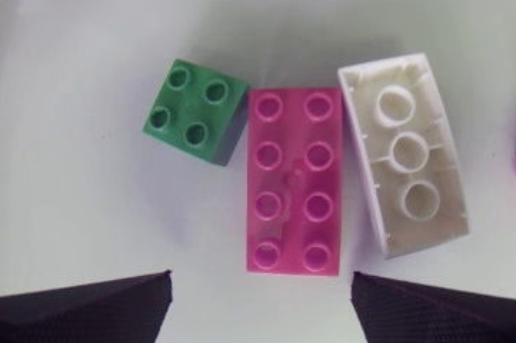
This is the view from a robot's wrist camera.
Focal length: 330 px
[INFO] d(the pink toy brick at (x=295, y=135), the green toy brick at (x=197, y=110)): 3.6 centimetres
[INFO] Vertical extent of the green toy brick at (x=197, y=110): 2.2 centimetres
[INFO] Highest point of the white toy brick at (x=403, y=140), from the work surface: 2.2 centimetres
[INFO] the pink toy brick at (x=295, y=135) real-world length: 6.0 centimetres
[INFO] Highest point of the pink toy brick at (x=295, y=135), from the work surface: 2.3 centimetres
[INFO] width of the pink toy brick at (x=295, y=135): 3.0 centimetres
